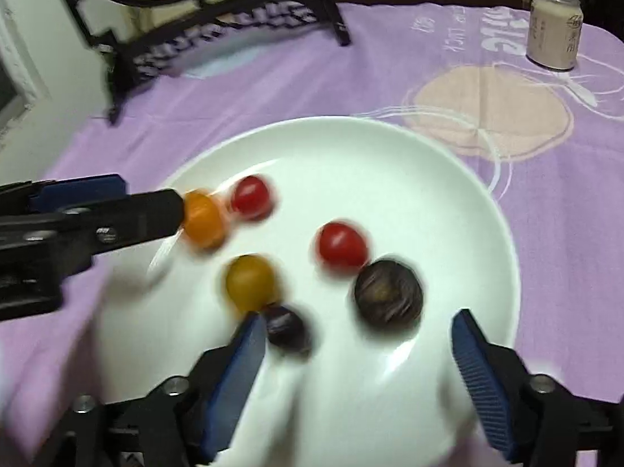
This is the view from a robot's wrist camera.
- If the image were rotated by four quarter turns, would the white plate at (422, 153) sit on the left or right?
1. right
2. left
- 1.
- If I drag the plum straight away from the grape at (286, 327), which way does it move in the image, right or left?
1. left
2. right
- 2.
